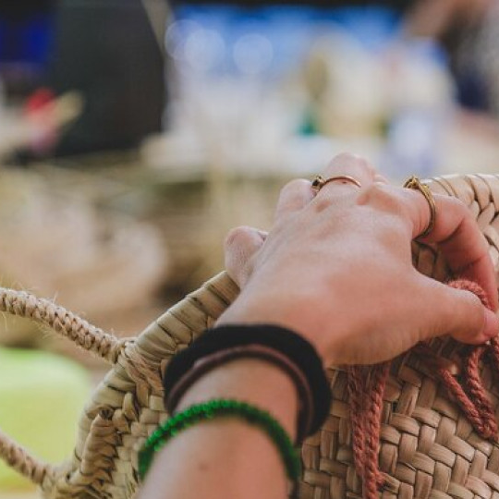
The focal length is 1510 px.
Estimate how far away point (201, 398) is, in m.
0.512
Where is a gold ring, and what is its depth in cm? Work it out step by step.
Location: (429, 199)
Opposite edges: (416, 176), (430, 234)
Apparent span = √((430 − 416)² + (234 − 176)²) = 60 px
Actual span ≈ 2.3 cm
Distance = focal length × actual span ÷ apparent span = 1510 × 2.3 ÷ 60 = 57.9 cm
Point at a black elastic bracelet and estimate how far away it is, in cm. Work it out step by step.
Location: (273, 343)
Opposite edges: (190, 345), (329, 385)
Apparent span = √((329 − 190)² + (385 − 345)²) = 145 px
Actual span ≈ 5.0 cm
Distance = focal length × actual span ÷ apparent span = 1510 × 5.0 ÷ 145 = 52.1 cm
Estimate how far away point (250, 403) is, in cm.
50.8
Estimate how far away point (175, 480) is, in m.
0.496
